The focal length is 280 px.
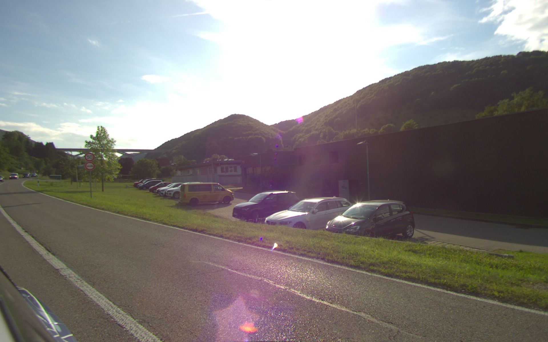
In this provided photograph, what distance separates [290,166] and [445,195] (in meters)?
17.7

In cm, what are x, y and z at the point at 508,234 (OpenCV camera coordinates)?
(969, 255, 1158)

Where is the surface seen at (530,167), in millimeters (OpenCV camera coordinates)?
(14067, -159, 15388)

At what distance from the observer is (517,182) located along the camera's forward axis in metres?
15.8

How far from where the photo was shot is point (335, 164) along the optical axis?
27.9 meters

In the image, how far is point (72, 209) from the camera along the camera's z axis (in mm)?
13388

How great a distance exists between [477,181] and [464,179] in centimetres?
76

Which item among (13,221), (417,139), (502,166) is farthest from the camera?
(417,139)

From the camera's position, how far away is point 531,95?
4598 centimetres

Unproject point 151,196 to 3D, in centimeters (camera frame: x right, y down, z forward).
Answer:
(-1504, 326, 3635)

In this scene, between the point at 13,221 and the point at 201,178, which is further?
the point at 201,178

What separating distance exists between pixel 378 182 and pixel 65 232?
70.5 feet

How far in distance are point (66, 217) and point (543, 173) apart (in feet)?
72.8

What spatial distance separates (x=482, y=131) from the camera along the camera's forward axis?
17.2 metres

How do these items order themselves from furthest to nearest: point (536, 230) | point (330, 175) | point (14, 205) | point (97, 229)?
point (330, 175) > point (14, 205) > point (536, 230) > point (97, 229)

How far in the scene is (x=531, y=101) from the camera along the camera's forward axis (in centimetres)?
4567

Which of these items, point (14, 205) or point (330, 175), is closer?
point (14, 205)

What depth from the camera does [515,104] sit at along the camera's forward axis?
47.2 meters

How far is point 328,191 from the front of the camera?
28.9m

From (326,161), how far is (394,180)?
7.73m

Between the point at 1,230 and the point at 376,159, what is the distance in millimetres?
22841

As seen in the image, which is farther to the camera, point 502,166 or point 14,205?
point 502,166

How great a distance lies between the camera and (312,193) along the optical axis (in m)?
29.0
